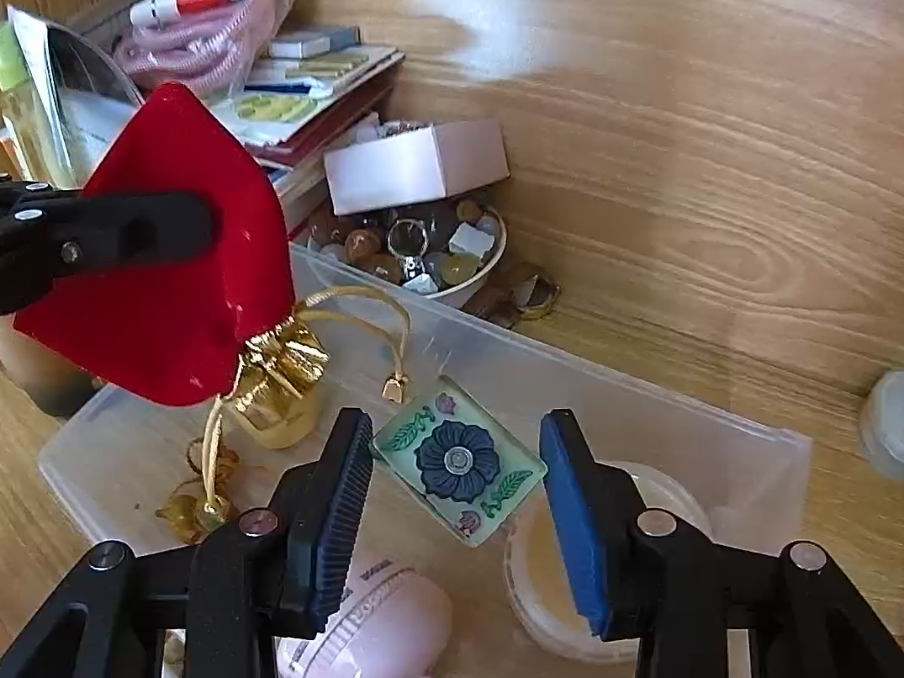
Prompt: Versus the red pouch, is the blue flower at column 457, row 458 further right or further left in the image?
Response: right

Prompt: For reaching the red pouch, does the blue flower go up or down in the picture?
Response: up

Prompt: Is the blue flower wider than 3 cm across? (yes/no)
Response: no

